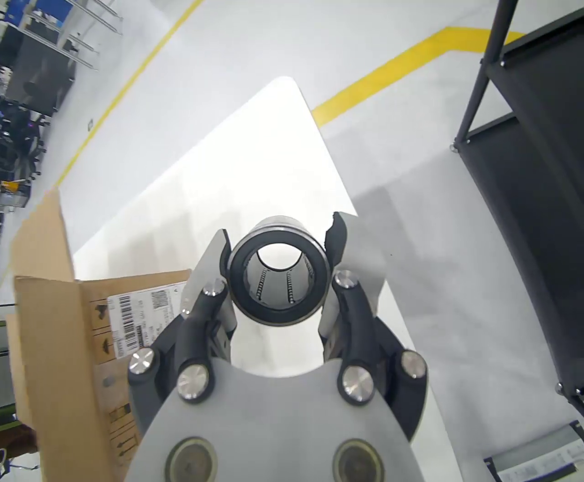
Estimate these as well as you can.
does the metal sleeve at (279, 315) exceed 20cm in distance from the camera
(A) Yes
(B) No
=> B
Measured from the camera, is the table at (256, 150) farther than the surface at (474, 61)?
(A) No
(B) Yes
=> A
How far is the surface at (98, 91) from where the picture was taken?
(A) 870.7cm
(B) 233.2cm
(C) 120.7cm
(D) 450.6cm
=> B
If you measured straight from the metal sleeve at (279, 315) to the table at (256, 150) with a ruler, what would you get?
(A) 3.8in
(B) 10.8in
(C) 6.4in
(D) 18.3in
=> B
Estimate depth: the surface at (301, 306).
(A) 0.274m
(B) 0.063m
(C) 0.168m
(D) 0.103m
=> D
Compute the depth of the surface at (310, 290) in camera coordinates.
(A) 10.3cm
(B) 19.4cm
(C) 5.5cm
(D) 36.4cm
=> A
